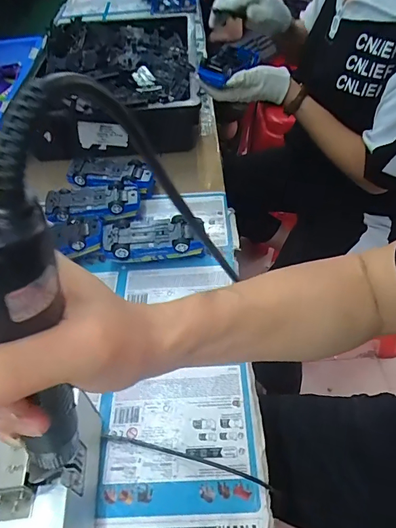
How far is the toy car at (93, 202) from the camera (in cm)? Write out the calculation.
Edge pixels: (44, 206), (141, 201)
Physical span ≈ 13.9 cm
Span in pixels = √((141 - 44)² + (206 - 201)²) = 97 px
Focal length ≈ 400 px
Depth = focal length × physical span / span in pixels = 400 × 13.9 / 97 = 57.3 cm
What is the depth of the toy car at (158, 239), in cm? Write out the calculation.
Edge pixels: (102, 250), (198, 239)
Physical span ≈ 12.5 cm
Span in pixels = √((198 - 102)² + (250 - 239)²) = 97 px
Depth = focal length × physical span / span in pixels = 400 × 12.5 / 97 = 51.5 cm
